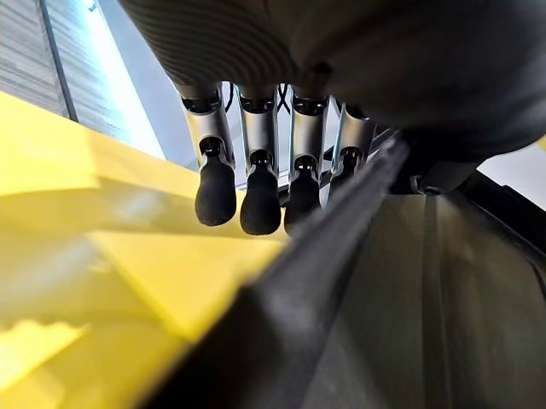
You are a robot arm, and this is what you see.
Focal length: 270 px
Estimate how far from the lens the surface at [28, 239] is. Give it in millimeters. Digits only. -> 130
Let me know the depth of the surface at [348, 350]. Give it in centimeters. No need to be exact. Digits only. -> 11
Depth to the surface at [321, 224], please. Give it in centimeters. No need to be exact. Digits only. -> 11
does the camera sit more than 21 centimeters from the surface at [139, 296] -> nope
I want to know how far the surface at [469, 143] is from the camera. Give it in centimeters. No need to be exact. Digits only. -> 8
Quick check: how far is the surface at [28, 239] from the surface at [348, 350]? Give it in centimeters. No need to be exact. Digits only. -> 16
